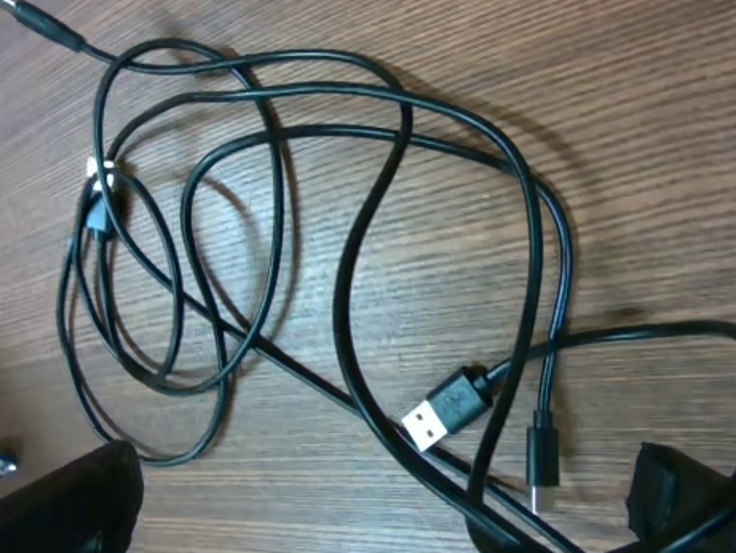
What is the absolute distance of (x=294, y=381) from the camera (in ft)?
0.626

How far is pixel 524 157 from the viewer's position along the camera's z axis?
14.8 centimetres

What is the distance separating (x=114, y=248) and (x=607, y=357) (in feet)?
0.669

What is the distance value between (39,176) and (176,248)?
3.84 inches

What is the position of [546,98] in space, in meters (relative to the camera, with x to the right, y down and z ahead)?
(0.051, -0.051, 0.145)

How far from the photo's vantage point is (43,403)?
0.264 meters

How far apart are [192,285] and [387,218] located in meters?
0.090

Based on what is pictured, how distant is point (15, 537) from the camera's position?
2.58 inches

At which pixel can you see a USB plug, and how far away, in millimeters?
(438, 411), 159 millimeters

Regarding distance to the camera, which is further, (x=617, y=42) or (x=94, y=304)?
(x=94, y=304)

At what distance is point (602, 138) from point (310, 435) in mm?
137

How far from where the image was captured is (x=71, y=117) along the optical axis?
0.796 feet

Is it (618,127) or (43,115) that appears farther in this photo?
(43,115)

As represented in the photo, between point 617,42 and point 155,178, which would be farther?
point 155,178

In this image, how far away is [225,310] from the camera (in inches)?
8.05

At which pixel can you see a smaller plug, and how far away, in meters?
(543, 461), 0.143 meters

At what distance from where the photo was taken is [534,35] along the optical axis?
0.476 ft

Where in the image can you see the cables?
(399, 136)

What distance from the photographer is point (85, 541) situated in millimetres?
81

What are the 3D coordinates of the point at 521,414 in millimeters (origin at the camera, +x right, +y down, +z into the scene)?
(46, 41, 152)
